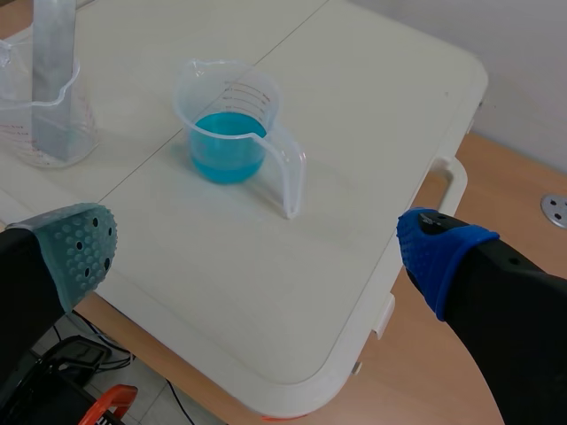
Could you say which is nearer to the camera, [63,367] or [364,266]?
[364,266]

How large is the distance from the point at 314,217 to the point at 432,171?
0.536 ft

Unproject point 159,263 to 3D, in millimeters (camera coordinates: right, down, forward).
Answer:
(-114, 47, 306)

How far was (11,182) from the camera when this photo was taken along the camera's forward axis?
332 millimetres

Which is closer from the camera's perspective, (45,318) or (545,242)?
(45,318)

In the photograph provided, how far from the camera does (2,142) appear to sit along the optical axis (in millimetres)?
357

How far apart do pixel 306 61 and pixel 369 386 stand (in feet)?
1.44

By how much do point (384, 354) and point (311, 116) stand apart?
335 millimetres

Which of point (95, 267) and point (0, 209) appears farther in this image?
point (0, 209)

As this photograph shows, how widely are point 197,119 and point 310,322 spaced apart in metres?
0.23

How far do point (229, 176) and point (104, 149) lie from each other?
140 mm

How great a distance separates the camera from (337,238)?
0.34 meters

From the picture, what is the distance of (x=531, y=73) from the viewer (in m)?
0.61

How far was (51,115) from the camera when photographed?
0.917 ft

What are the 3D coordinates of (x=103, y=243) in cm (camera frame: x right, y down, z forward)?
(-5.6, 1.0, 10.3)

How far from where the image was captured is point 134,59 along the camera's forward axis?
0.43 metres

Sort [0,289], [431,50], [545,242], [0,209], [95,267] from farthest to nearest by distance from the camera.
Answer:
[545,242] > [431,50] > [0,209] > [95,267] > [0,289]

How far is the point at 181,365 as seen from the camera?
0.929 feet

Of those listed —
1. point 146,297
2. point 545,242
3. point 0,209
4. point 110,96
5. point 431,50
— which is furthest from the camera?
point 545,242

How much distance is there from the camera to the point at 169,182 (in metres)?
0.35

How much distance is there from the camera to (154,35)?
459mm

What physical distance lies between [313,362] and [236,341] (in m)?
0.06

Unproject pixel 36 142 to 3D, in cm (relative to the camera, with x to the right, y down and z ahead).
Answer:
(-22.1, -5.9, 30.0)
